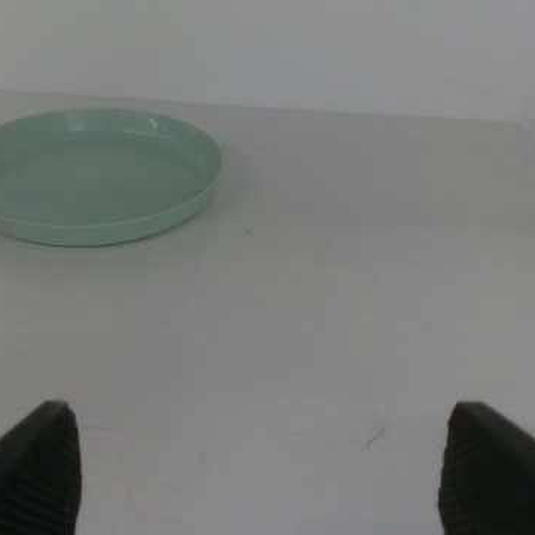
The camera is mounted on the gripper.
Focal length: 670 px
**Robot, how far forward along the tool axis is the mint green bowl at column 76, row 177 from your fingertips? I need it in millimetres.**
376

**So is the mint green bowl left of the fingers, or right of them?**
left

